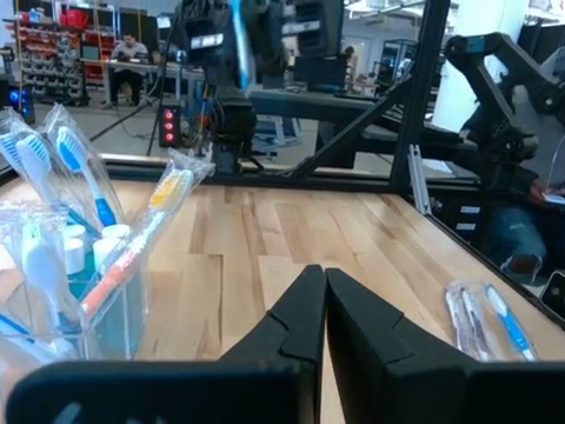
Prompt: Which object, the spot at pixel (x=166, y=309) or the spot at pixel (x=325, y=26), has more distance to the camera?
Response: It's the spot at pixel (x=325, y=26).

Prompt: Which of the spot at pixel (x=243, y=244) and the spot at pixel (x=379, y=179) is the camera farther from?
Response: It's the spot at pixel (x=379, y=179).

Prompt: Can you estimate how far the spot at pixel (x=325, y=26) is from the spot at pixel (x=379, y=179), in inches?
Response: I'd say 15.4in.

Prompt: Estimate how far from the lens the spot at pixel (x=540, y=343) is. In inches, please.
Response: I'd estimate 14.6in.

